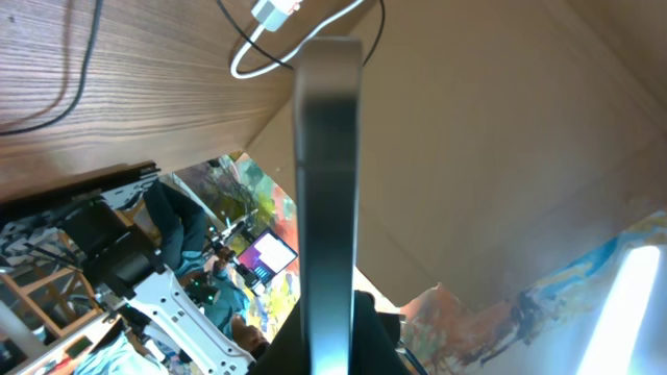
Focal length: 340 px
Between the surface at (467, 71) and the surface at (92, 121), the one that lies farther from the camera is the surface at (467, 71).
The 3D distance between the surface at (519, 301) and the surface at (467, 71) comes to 226.4 cm.
In this photo, of the surface at (117, 122) and the surface at (507, 168), the one closer to the camera is the surface at (117, 122).
Comparing how far the surface at (279, 16) and the surface at (93, 123) are from the camera, the farther is the surface at (279, 16).
Along the camera's viewing axis, the surface at (519, 301) is 245.1 cm out.
The distance of the surface at (507, 168) from the surface at (117, 122) is about 78.8 cm.
Going straight from the surface at (279, 16) to the surface at (92, 121) covers 26.8 cm.
